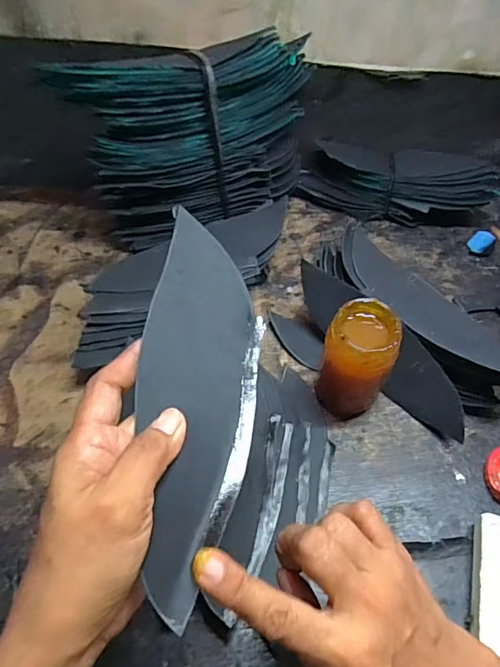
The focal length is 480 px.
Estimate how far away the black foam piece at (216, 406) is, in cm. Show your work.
Endpoints: (214, 237), (166, 625)
Physical span ≈ 21.0 cm
Span in the image = √((214 − 166)² + (625 − 237)²) = 391 px
Depth = focal length × physical span ÷ span in the image = 480 × 21.0 ÷ 391 = 25.8 cm
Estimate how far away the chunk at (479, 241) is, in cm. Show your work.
Endpoints: (466, 243), (495, 242)
Physical span ≈ 3.7 cm
Span in the image = √((495 − 466)² + (243 − 242)²) = 29 px
Depth = focal length × physical span ÷ span in the image = 480 × 3.7 ÷ 29 = 61.2 cm
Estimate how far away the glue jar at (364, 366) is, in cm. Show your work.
Endpoints: (383, 302), (328, 412)
Physical span ≈ 10.6 cm
Span in the image = √((383 − 328)² + (412 − 302)²) = 123 px
Depth = focal length × physical span ÷ span in the image = 480 × 10.6 ÷ 123 = 41.4 cm
